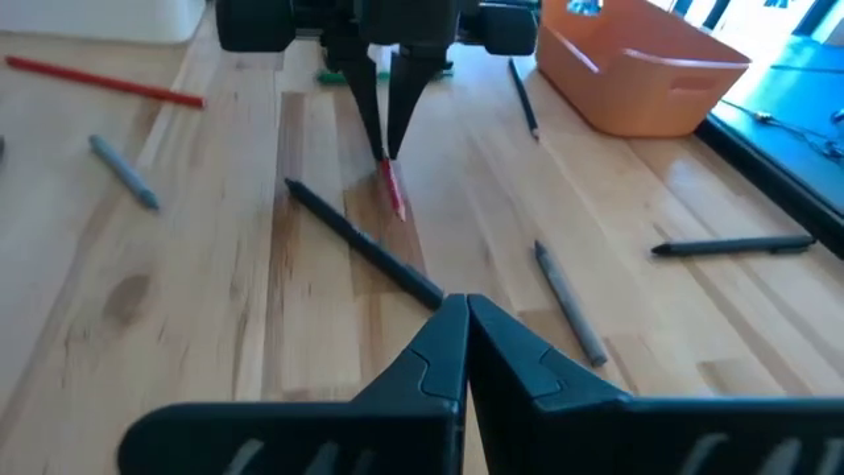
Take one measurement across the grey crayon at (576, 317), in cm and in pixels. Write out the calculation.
True size ~ 8.5 cm
Edge pixels: (536, 241), (601, 364)
Size in pixels = sqrt((601 - 536)**2 + (364 - 241)**2) = 139 px
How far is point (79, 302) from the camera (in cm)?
20.0
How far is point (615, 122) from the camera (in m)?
0.394
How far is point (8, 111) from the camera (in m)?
0.294
